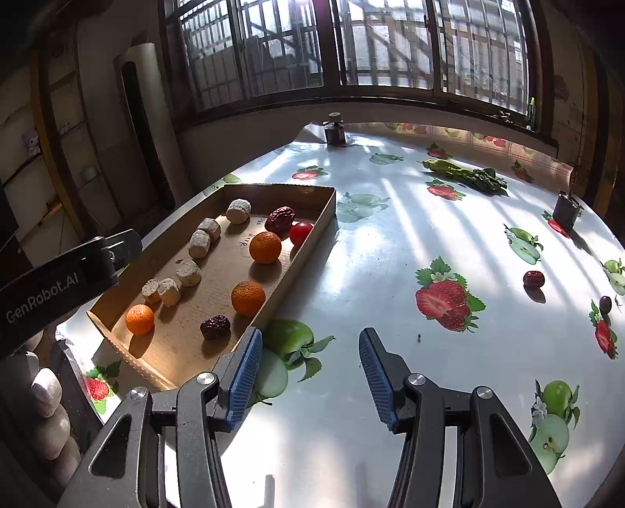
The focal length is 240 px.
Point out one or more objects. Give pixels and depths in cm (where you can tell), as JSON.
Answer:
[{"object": "fruit-print table", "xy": [383, 258], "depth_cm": 25.6}, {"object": "shallow brown cardboard tray", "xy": [313, 242]}, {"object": "stray dark-red date", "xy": [533, 278]}]

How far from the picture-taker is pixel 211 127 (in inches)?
58.58

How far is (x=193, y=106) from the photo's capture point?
1.586 metres

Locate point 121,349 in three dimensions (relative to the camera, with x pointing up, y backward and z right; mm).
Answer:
(-70, -155, -165)

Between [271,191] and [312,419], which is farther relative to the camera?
[271,191]

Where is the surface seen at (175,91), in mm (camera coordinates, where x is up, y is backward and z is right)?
(1510, -1370, -1133)

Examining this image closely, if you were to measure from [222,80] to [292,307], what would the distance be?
6.939ft

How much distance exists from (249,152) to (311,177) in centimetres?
133.7

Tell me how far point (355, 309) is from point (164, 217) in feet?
6.495

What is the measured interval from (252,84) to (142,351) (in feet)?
6.132

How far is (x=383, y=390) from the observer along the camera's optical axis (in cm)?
7.6

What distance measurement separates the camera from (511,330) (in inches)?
6.38

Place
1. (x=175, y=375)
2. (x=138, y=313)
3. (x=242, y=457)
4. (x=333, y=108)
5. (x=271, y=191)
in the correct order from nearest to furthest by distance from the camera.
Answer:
(x=242, y=457) → (x=175, y=375) → (x=138, y=313) → (x=271, y=191) → (x=333, y=108)

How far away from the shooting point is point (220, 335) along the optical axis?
0.643 ft

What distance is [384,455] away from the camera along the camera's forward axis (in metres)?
0.118

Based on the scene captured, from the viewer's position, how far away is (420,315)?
196mm

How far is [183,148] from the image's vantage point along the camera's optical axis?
1.693 m

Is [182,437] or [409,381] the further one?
[409,381]
